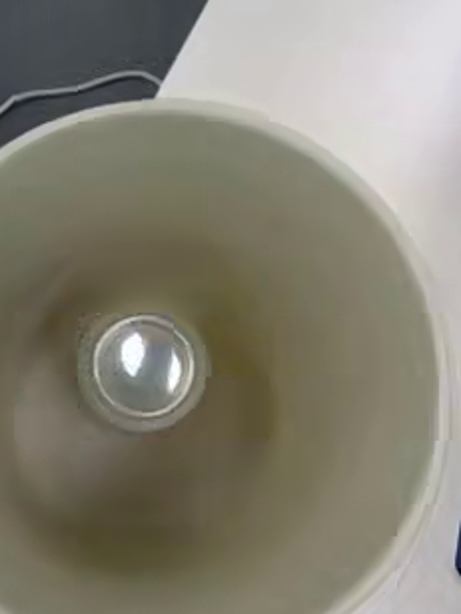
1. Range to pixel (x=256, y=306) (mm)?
Approximately 428 millimetres.
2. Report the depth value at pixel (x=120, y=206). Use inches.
Depth: 14.2 inches.
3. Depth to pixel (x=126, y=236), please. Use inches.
Looks like 15.3 inches.
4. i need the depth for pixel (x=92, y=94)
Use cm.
139.1 centimetres or so.
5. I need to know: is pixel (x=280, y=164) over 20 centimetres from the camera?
yep
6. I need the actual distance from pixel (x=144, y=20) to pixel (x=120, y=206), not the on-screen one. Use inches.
Roughly 47.1 inches.
